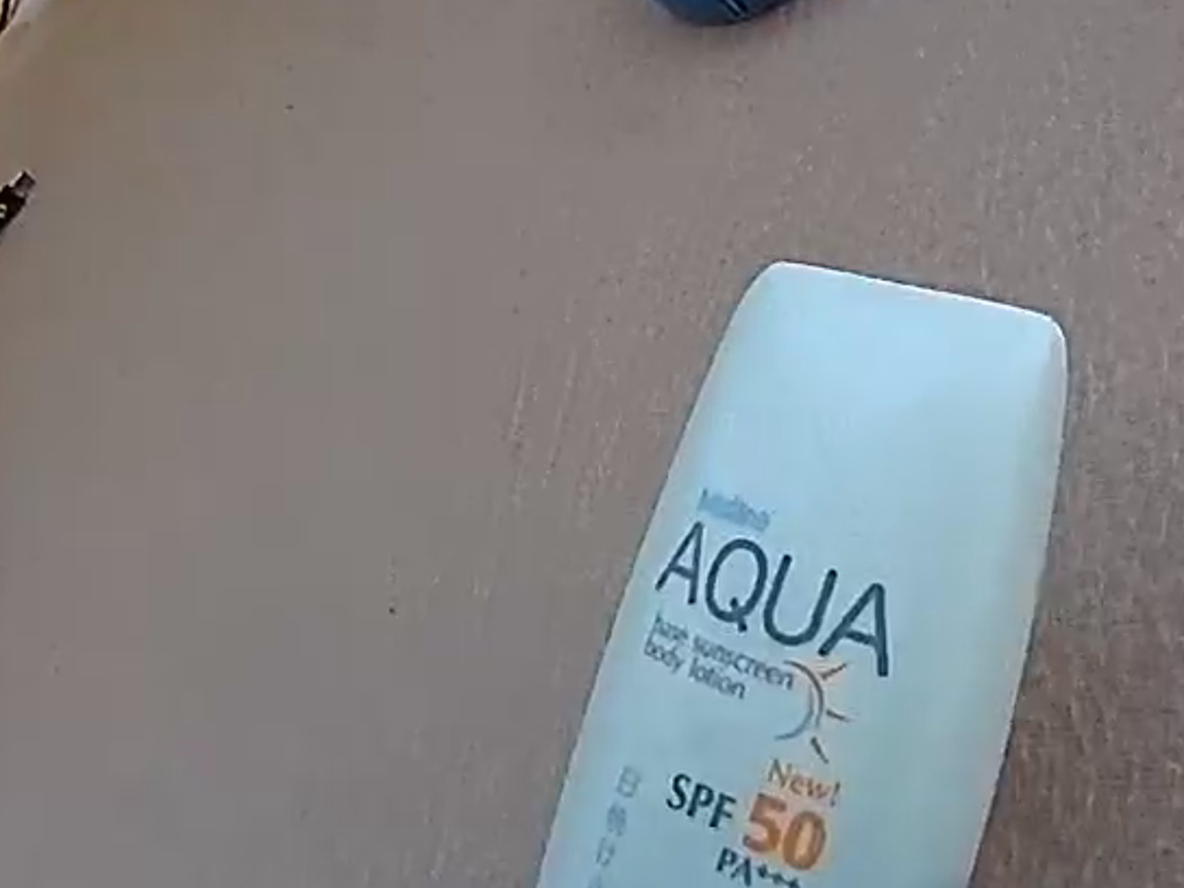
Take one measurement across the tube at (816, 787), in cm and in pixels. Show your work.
Actual span ≈ 4.0 cm
Endpoints: (581, 720), (983, 835)
Span in the image = √((983 - 581)² + (835 - 720)²) = 418 px
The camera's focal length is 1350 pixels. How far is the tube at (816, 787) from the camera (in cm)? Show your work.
Distance from the camera = focal length · actual span / span in the image = 1350 · 4.0 / 418 = 12.9 cm
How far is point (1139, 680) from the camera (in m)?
0.152
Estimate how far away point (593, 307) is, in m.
0.222
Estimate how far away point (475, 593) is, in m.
0.221
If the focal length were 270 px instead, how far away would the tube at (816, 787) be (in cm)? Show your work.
Distance from the camera = focal length · actual span / span in the image = 270 · 4.0 / 418 = 2.6 cm
